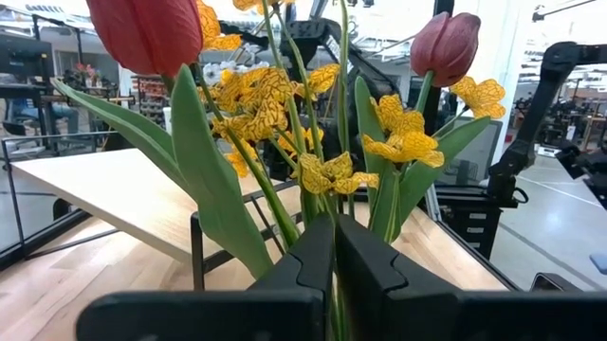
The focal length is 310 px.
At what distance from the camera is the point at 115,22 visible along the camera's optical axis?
8.7cm

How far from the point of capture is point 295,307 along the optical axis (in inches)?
1.36

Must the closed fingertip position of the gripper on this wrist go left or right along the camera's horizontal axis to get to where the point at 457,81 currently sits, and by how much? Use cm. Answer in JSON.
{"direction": "right", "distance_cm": 8.2}

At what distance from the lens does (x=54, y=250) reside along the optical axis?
48.3 cm

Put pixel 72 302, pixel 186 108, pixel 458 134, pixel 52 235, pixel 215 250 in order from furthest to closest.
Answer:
1. pixel 52 235
2. pixel 72 302
3. pixel 215 250
4. pixel 458 134
5. pixel 186 108

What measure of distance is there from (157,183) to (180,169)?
1.049 ft

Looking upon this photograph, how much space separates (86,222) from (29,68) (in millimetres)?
4070

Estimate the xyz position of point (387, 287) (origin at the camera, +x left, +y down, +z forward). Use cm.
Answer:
(-1.6, 2.2, 5.9)

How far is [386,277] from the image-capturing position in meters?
0.063

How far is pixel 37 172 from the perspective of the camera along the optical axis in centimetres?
40.0

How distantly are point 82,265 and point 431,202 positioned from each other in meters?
0.715

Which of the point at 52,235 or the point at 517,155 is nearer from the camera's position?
the point at 52,235

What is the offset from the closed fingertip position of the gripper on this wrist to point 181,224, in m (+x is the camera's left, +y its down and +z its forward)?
(0.122, 0.027, 0.166)

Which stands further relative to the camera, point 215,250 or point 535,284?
point 535,284

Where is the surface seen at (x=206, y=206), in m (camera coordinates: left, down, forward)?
(0.035, 0.011, 0.107)

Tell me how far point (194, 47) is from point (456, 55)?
0.482 feet

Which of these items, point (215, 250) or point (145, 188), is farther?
point (145, 188)

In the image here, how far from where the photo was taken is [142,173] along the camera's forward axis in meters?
0.420

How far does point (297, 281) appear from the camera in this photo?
0.198 feet

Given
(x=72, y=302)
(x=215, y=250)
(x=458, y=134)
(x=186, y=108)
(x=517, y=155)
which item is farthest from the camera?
(x=517, y=155)

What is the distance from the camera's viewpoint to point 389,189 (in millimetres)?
150

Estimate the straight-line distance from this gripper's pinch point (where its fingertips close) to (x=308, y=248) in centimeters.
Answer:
3.5

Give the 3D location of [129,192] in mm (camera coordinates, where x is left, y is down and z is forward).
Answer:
(200, 21, 345)

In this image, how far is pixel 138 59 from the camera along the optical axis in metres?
0.092

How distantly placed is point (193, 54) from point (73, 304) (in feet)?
1.384

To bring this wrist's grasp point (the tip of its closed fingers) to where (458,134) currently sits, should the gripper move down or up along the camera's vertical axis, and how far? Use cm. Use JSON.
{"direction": "up", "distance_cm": 4.1}

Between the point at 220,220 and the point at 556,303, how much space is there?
0.096m
